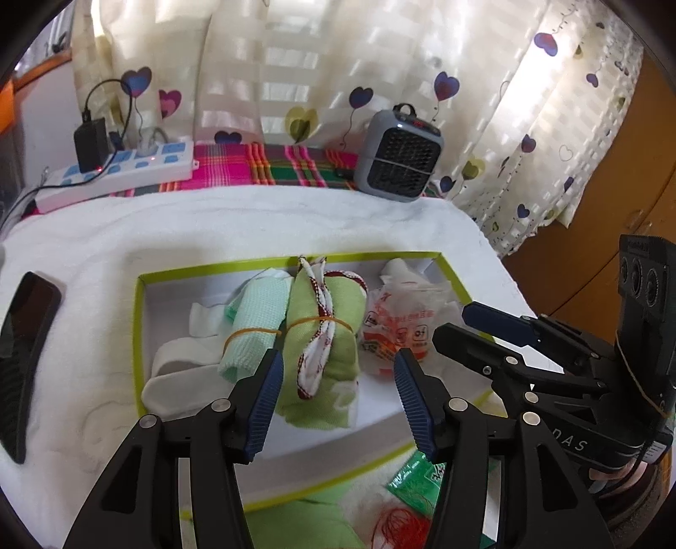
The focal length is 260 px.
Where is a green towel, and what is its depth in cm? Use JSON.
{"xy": [327, 406], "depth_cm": 12.4}
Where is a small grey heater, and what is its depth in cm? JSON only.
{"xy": [402, 147], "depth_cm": 31.0}
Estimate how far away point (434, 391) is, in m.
0.08
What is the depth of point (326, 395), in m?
0.13
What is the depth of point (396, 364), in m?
0.11
